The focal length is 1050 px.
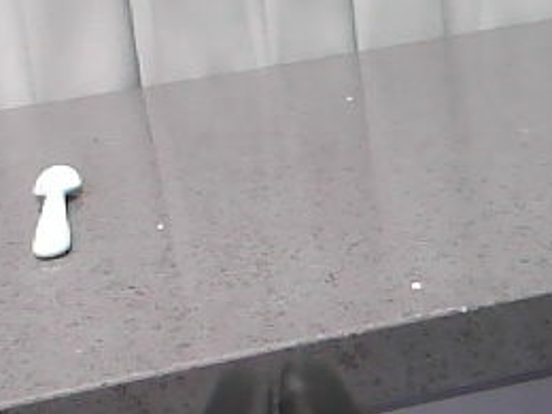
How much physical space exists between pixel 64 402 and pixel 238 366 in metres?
0.077

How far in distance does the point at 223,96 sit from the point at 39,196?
0.299 meters

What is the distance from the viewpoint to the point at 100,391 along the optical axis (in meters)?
0.459

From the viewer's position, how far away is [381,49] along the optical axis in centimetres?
108.7

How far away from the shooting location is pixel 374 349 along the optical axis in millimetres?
480

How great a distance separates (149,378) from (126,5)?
654 millimetres

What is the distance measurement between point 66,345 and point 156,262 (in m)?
0.100

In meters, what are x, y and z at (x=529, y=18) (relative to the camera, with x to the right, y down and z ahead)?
(0.275, -0.205, 1.139)

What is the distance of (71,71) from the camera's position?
41.51 inches

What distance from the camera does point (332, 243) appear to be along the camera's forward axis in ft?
1.909

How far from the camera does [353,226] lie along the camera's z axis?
23.78 inches

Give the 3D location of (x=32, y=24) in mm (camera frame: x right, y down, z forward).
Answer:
(-239, -180, 1033)

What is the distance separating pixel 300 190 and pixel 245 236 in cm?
8.0

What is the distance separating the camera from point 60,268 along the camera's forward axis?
59.8 centimetres

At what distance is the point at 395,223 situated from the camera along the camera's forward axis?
0.599m

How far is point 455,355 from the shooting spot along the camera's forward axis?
1.604ft

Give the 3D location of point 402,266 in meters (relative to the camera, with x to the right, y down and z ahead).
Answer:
(0.065, 0.031, 0.539)
